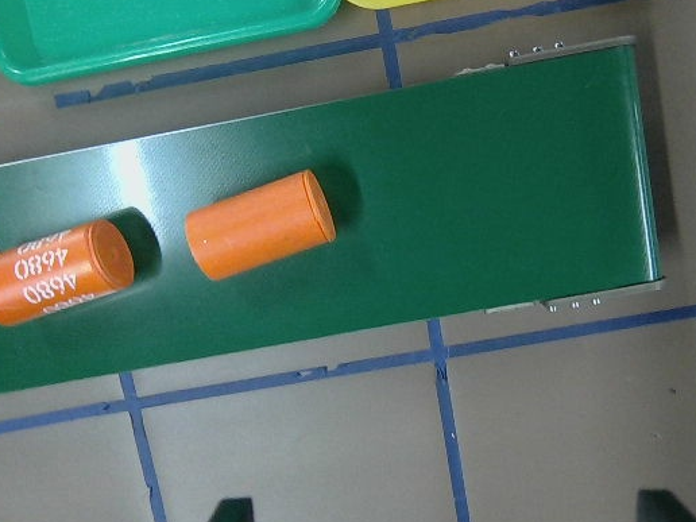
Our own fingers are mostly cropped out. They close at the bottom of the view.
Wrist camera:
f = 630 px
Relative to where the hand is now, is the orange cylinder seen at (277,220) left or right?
Left
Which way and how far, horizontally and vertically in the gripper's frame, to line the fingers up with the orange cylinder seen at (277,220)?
83 millimeters to the left; 70 millimeters up
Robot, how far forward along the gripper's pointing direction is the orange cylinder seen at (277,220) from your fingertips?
Approximately 224 millimeters
